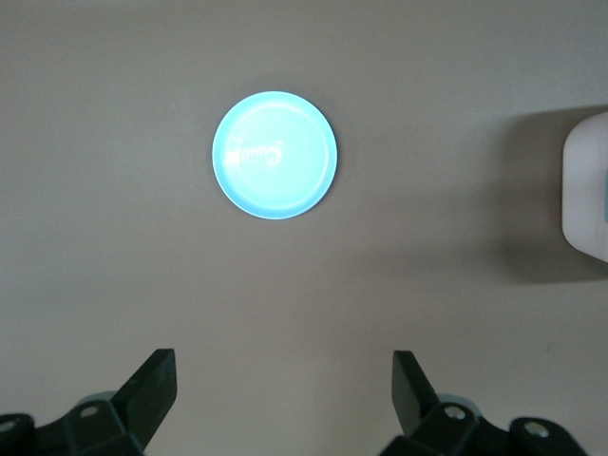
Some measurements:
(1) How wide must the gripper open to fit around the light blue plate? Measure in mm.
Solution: 184 mm
